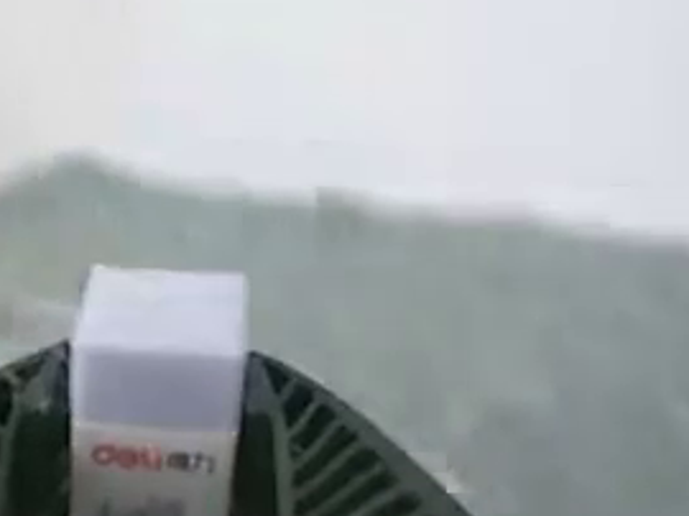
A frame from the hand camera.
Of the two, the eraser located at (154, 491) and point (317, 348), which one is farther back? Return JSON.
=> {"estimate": "point (317, 348)"}
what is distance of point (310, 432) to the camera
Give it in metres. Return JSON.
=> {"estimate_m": 0.114}
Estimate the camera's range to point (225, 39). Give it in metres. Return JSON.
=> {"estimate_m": 0.622}
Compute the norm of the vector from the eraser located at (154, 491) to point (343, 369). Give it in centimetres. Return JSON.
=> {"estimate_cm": 37.8}
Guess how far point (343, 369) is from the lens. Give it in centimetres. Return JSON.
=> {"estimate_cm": 49.5}
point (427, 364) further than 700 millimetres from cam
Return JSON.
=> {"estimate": false}
